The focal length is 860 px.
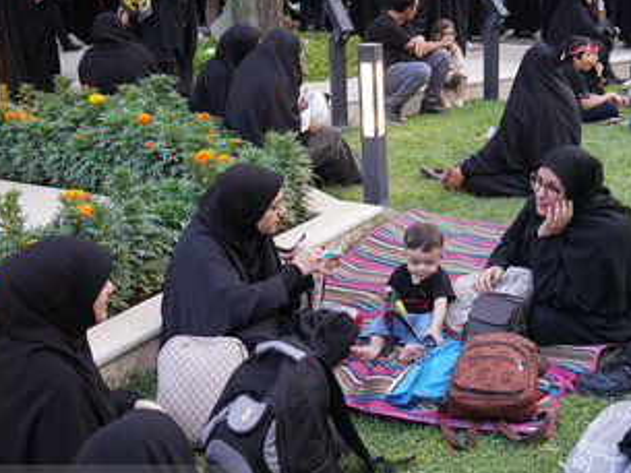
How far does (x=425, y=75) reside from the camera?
8.77 metres

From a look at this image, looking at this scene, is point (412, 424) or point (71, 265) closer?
point (71, 265)

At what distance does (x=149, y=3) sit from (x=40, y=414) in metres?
7.06

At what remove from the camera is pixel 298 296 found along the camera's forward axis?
161 inches

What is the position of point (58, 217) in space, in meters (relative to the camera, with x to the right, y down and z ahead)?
(-1.28, -0.09, 4.56)

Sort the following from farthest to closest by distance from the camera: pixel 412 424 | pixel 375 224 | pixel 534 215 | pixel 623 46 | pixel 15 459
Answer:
1. pixel 623 46
2. pixel 375 224
3. pixel 534 215
4. pixel 412 424
5. pixel 15 459

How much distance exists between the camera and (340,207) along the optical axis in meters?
5.85

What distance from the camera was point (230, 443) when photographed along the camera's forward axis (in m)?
2.97

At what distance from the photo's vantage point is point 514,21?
46.7ft

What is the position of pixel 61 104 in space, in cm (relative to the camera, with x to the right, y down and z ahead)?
(-193, -101, 698)

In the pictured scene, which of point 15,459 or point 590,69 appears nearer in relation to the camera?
point 15,459

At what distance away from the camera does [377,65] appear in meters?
5.79

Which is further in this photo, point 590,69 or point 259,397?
point 590,69

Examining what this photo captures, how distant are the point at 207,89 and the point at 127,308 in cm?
292

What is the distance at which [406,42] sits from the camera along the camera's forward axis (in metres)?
8.75

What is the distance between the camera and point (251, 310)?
12.2 ft

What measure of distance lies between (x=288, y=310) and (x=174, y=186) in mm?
1474

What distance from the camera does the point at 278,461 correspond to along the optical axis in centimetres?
290

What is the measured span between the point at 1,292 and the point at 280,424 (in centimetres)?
96

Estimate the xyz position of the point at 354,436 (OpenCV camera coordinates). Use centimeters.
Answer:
(14, 73, 311)

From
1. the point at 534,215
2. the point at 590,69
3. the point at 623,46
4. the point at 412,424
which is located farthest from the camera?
the point at 623,46

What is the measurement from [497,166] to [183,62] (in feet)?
14.7

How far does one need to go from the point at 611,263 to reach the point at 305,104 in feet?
11.0
